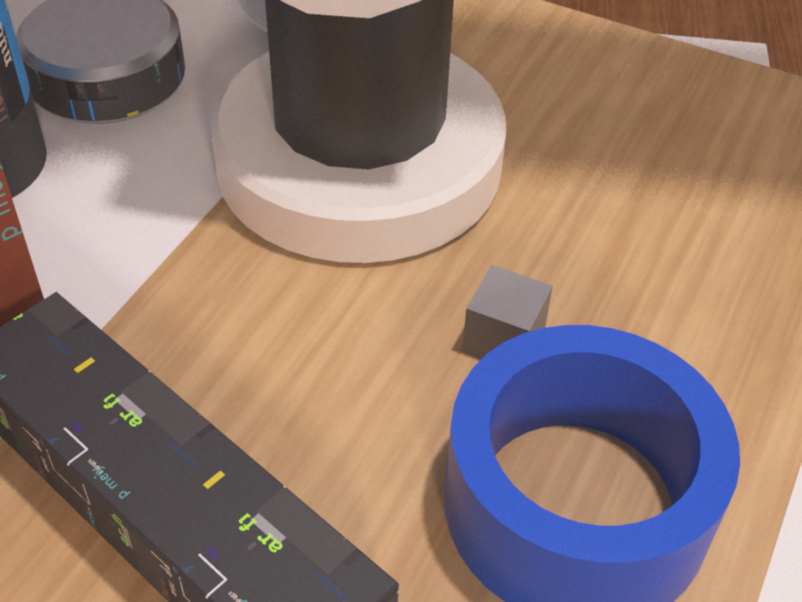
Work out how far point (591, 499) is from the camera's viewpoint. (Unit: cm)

44.0 cm

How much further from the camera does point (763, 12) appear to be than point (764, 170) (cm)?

157.8 cm

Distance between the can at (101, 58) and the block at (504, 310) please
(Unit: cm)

25.5 cm

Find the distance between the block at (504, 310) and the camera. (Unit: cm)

46.8 cm

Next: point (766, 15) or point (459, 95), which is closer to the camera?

point (459, 95)

